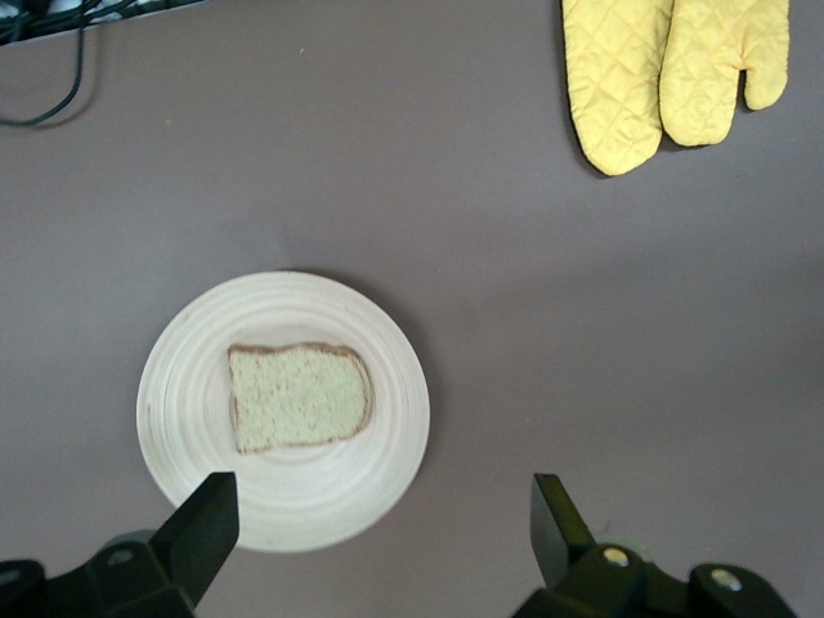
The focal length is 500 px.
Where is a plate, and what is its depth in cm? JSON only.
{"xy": [307, 498], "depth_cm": 55.6}
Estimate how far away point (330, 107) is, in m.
0.52
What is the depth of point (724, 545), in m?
0.63
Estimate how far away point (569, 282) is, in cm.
57.0
